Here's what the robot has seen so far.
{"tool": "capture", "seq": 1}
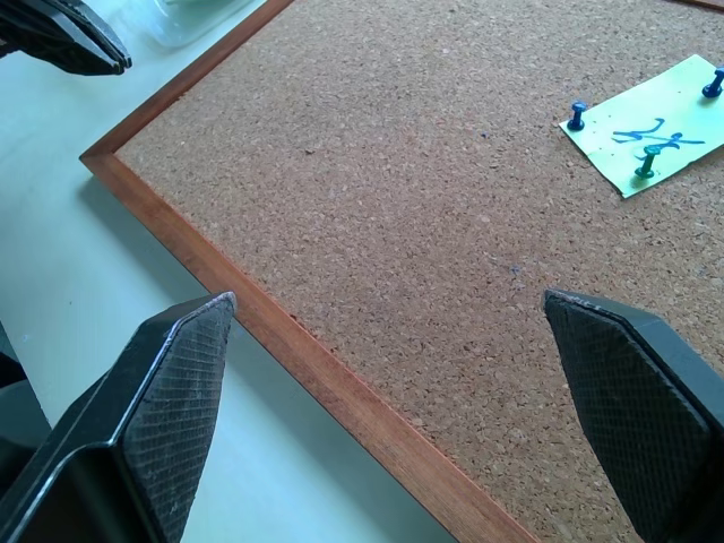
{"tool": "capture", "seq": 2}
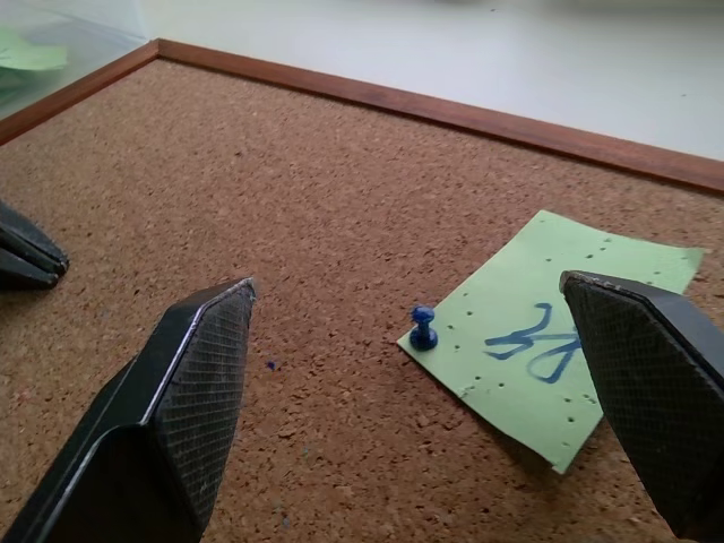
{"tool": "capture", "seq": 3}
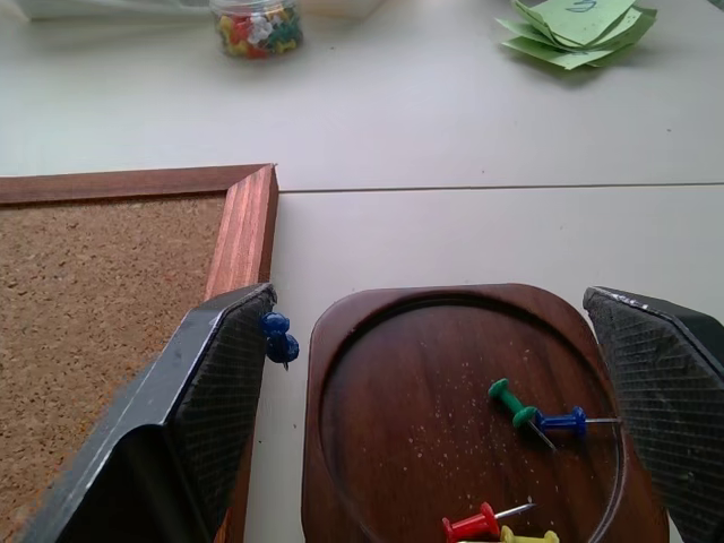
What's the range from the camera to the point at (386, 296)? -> About 16.6 cm.
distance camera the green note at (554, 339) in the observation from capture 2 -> About 11.9 cm.
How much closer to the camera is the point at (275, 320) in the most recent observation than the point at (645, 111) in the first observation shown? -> 10.3 cm.
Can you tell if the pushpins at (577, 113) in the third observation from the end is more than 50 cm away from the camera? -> No.
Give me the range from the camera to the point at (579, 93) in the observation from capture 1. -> About 21.8 cm.
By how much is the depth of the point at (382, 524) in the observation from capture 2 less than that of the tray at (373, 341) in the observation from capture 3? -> 6.3 cm.
